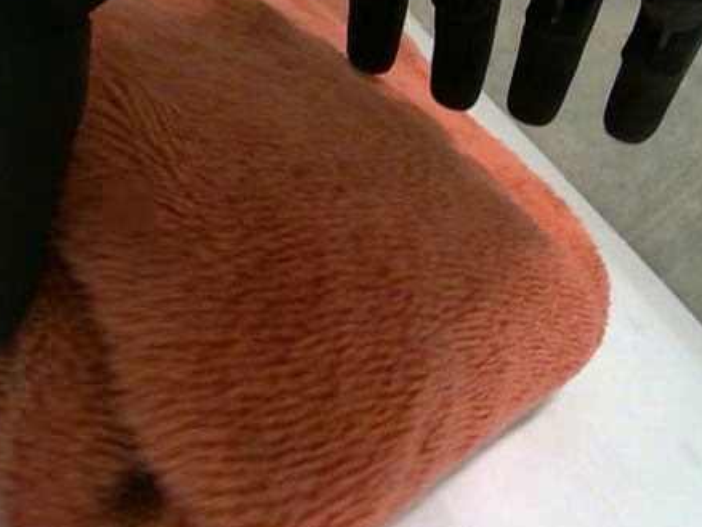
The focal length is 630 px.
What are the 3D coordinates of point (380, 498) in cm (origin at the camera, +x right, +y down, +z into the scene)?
(0.5, 3.9, 10.1)

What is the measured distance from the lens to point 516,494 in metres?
0.173

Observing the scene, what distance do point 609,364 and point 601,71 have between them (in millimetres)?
481

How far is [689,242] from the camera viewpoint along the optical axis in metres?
0.615

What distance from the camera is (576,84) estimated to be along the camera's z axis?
704mm

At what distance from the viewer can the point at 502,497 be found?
16.8cm

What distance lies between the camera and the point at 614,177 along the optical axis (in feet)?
2.190

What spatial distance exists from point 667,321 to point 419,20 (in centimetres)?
53.0

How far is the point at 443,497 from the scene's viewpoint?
0.152 metres

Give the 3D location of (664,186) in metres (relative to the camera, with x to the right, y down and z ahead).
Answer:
(0.314, -0.077, 0.635)

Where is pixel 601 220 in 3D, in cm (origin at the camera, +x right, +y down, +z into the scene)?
(26.1, -4.5, 66.0)

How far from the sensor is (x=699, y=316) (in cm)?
60.2

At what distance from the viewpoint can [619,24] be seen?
677 mm

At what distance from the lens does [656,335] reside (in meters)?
0.417
